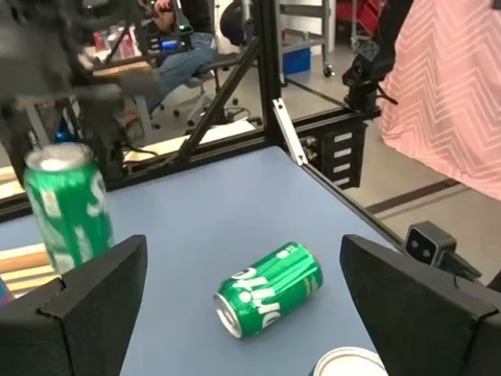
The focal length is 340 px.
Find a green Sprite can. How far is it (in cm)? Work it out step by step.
Pixel: (257, 297)
Edge pixels: (252, 265), (283, 315)
Apparent size = √((283 − 252)² + (315 − 265)²) = 59 px
Actual size ≈ 6.3 cm
Depth = focal length × actual size ÷ apparent size = 340 × 6.3 ÷ 59 = 36.3 cm
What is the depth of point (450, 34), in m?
1.55
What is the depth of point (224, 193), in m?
0.63
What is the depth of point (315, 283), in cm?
38.5
